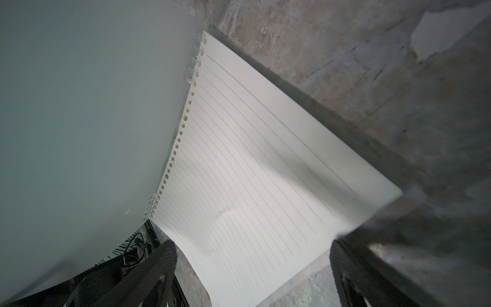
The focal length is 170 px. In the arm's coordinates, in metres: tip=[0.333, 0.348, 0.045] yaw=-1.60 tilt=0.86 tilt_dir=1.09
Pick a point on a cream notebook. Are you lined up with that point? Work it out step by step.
Cream notebook: pixel (266, 187)
Spot straight below the gripper: (285, 225)
Error right in the picture ≈ -0.015 m
Error up in the picture ≈ 0.024 m
Picture right, in the arm's axes = (cos(yaw), sin(yaw)) = (cos(-1.60), sin(-1.60)) = (-0.029, -1.000)
Picture up, in the arm's axes = (-sin(yaw), cos(yaw)) = (1.000, -0.029)
Move = error right × picture right + error up × picture up = -0.015 × (-0.029, -1.000) + 0.024 × (1.000, -0.029) = (0.024, 0.014) m
Goal = tip + move = (0.333, 0.348) + (0.024, 0.014) = (0.357, 0.362) m
Distance to move = √(0.024² + 0.014²) = 0.028 m
Lined up (within 0.02 m)? 0.028 ≥ 0.02, so no
